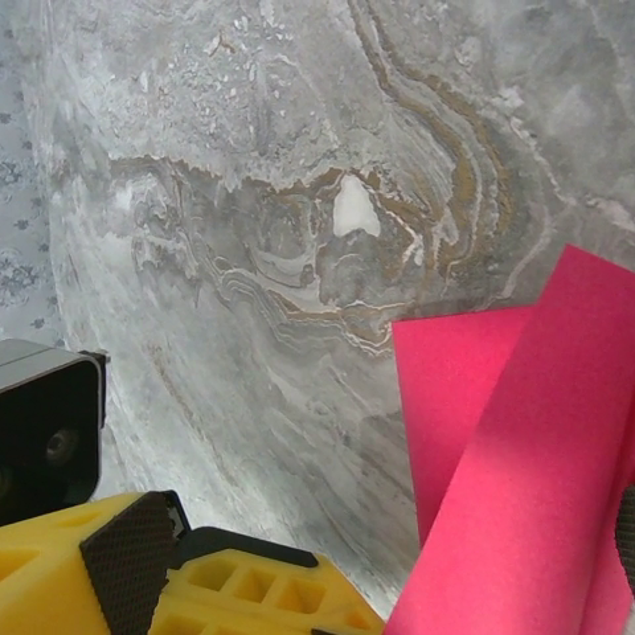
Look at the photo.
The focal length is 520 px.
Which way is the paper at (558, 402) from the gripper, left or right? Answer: right
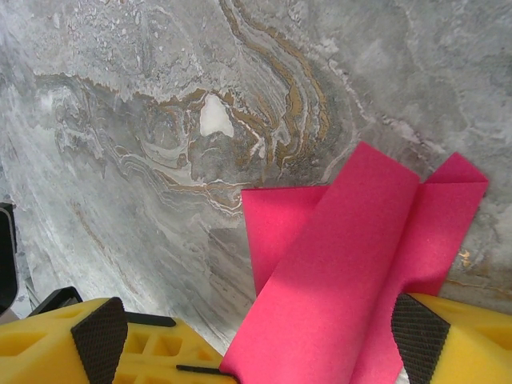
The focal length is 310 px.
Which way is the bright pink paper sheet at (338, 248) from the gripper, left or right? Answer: right
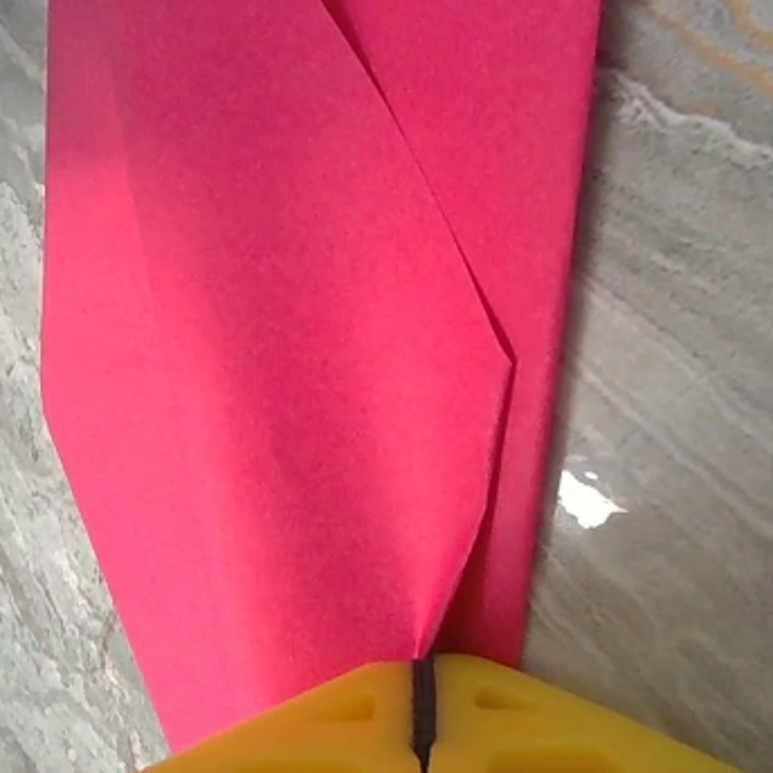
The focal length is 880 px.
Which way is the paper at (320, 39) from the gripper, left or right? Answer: left
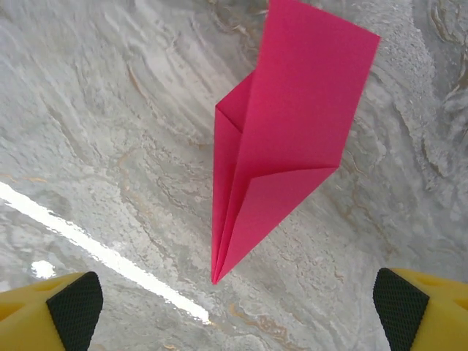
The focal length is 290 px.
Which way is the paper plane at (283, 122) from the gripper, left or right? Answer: right
